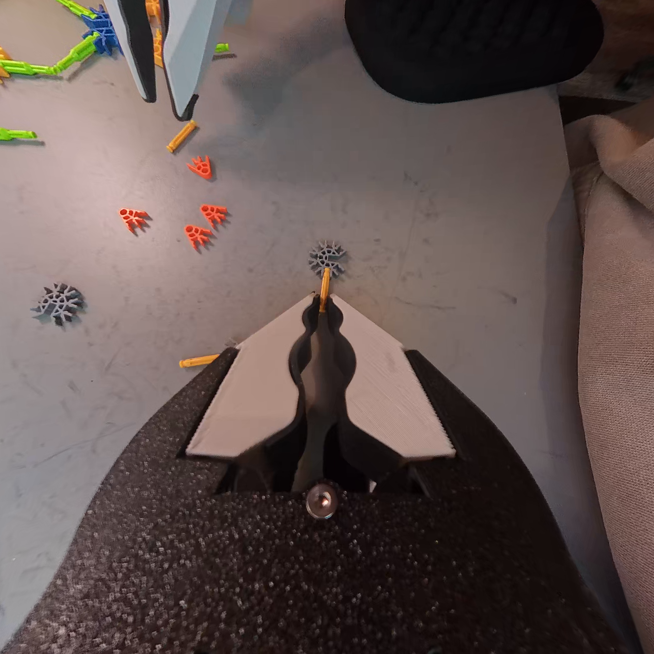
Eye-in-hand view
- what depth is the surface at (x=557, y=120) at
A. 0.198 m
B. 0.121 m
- A
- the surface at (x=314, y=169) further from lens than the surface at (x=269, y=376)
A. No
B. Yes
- B
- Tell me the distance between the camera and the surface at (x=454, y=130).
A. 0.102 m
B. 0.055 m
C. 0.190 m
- C
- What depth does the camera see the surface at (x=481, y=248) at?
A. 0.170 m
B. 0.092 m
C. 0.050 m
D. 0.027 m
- A
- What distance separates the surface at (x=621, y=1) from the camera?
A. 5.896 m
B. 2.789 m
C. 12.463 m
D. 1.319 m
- D
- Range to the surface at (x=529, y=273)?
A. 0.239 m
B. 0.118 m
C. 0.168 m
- C
